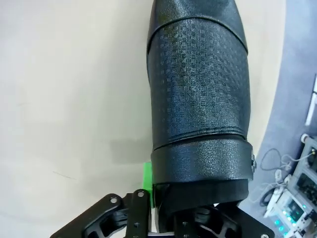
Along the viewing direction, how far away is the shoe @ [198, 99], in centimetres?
About 10.0 centimetres.
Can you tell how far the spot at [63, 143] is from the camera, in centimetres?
About 16.8 centimetres.
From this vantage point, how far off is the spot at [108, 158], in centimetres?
About 18.1 centimetres.
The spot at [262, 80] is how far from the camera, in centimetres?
About 17.0 centimetres.
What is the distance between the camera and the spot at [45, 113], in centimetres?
About 15.4 centimetres.
